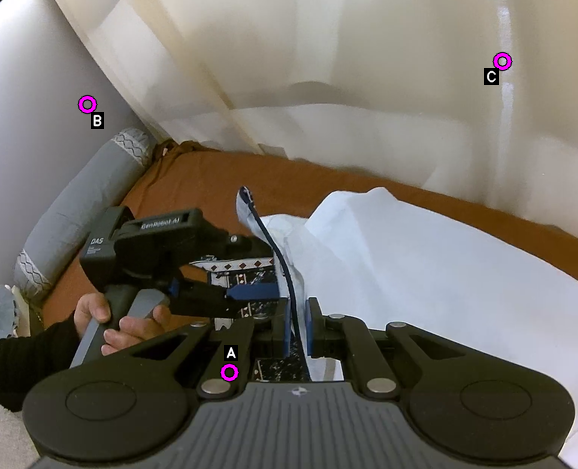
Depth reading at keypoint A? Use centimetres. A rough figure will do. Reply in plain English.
Keypoint A lies at roughly 6 cm from the camera.
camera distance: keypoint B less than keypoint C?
no
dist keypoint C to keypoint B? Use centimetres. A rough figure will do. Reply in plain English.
The Euclidean distance from keypoint C to keypoint B measures 102 cm.
